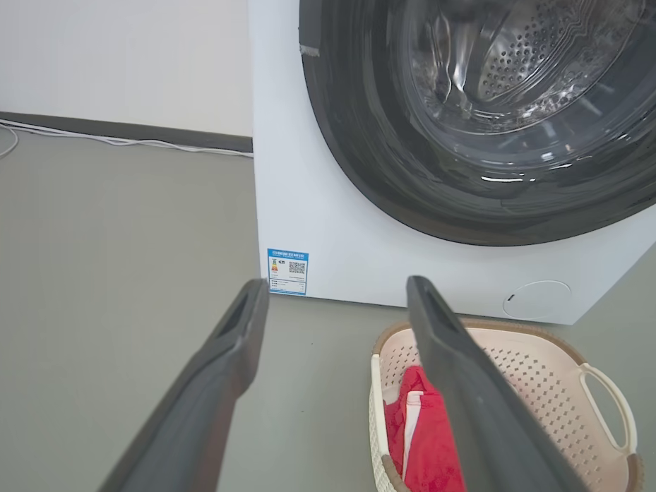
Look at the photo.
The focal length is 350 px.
Q1. How far is the point at (70, 78) from where the picture was taken in centimeters? No need to be exact. Tell me briefly.
A1. 95 cm or so.

Q2. How far is the point at (93, 195) from where the picture was taken in centimeters? No need to be exact. Tell me briefly.
A2. 85 cm or so.

Q3. How far is the point at (8, 418) from where the picture was taken in centimeters? No need to be exact. Tell me briefly.
A3. 49 cm or so.

Q4. How far is the point at (22, 58) from where the picture was taken in centimeters? No need to be exact. Tell me briefly.
A4. 90 cm or so.

Q5. How far is the point at (32, 101) from where the picture was taken in centimeters? No need to be exact. Tell me briefly.
A5. 99 cm or so.

Q6. How far is the point at (439, 249) from where the picture was taken in centimeters? No need to be exact. Tell me briefly.
A6. 53 cm or so.

Q7. how far is the point at (93, 195) from the point at (32, 101) in real life
Give it in centimeters. No need to be exact. Tell me briefly.
A7. 44 cm or so.

